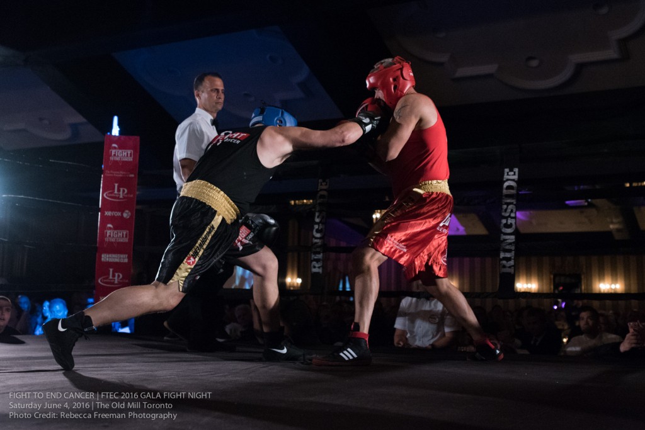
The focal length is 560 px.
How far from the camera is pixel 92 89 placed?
16.4 ft

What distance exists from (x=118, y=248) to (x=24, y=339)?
1.14 metres

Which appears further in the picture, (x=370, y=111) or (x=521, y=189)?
(x=521, y=189)

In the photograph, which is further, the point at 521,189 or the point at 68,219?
the point at 68,219

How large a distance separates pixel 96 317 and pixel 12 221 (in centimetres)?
663

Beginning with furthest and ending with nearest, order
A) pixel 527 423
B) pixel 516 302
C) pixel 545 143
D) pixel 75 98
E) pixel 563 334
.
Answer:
pixel 516 302
pixel 563 334
pixel 75 98
pixel 545 143
pixel 527 423

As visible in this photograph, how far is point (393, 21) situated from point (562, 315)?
20.4 ft

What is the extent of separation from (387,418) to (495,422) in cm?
22

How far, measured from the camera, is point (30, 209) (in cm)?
792

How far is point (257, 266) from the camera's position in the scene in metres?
2.49

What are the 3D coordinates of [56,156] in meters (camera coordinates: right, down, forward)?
(-2.97, -0.65, 6.27)

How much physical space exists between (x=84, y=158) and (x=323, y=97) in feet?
9.67

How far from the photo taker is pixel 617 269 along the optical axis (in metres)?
11.3

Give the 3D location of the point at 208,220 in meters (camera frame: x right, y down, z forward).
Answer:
(-0.41, 0.02, 2.01)

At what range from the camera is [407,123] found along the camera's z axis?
2.31 meters

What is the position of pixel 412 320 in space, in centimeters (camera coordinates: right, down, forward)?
(64, 75, 399)

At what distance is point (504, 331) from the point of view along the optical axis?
3957 millimetres

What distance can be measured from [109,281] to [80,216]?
4710 mm

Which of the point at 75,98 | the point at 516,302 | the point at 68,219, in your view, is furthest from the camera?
the point at 516,302

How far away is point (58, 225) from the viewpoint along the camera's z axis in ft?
27.6

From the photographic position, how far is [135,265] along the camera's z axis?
309 inches

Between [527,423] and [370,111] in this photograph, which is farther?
[370,111]

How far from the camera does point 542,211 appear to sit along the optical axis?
10320 mm
